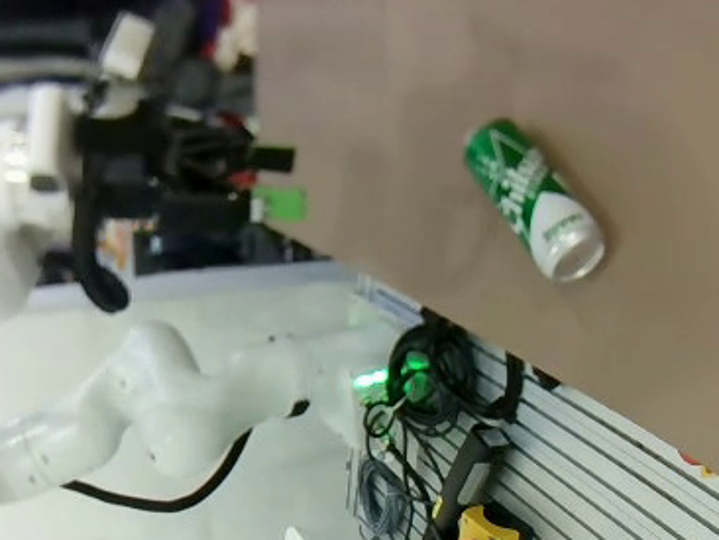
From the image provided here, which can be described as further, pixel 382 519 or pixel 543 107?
pixel 382 519

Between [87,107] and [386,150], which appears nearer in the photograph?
[87,107]

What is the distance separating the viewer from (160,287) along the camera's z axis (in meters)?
1.502

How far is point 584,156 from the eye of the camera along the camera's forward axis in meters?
0.493

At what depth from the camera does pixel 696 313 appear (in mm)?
417

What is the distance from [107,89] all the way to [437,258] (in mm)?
337

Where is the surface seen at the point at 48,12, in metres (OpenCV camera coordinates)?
(-0.707, -0.622, 1.497)

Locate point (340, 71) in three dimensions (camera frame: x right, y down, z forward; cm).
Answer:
(-1.7, -22.1, 77.7)

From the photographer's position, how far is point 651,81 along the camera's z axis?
1.413ft

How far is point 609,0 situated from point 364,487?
74.5cm

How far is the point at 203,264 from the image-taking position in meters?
1.617

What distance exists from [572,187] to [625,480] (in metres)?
0.293

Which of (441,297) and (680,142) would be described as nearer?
(680,142)

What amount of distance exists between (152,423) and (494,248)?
0.455 metres

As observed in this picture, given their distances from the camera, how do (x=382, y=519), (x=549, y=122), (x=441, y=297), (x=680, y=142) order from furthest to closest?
(x=382, y=519) > (x=441, y=297) > (x=549, y=122) > (x=680, y=142)

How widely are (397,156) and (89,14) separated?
1.170 meters

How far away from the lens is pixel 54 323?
1.409 metres

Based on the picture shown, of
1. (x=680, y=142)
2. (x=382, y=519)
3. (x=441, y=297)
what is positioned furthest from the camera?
(x=382, y=519)

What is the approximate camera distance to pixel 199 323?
1536mm

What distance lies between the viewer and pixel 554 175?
19.36 inches

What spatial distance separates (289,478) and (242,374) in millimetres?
923

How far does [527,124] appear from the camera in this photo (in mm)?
540

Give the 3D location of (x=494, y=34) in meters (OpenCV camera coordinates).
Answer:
(0.112, -0.193, 0.560)
